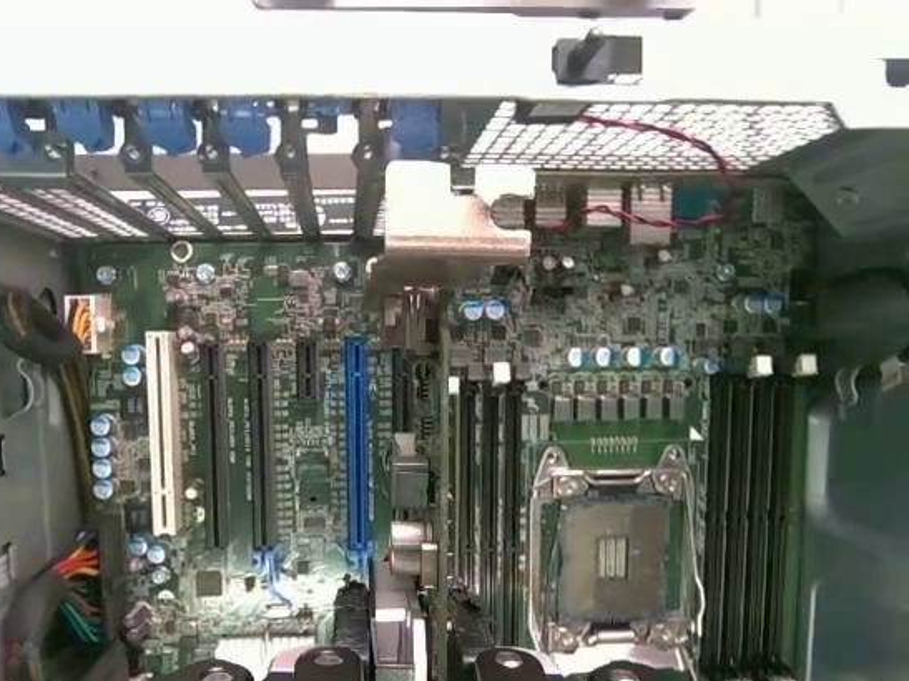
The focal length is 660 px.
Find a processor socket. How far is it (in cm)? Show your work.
Pixel: (614, 557)
Endpoints: (614, 469), (614, 650)
Size in the image = 650 - 469 = 181 px
Actual size ≈ 8.3 cm
Depth = focal length · actual size / size in the image = 660 · 8.3 / 181 = 30.3 cm
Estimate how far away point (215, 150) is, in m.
0.170
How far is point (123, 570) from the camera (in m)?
0.280
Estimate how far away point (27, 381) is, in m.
0.243
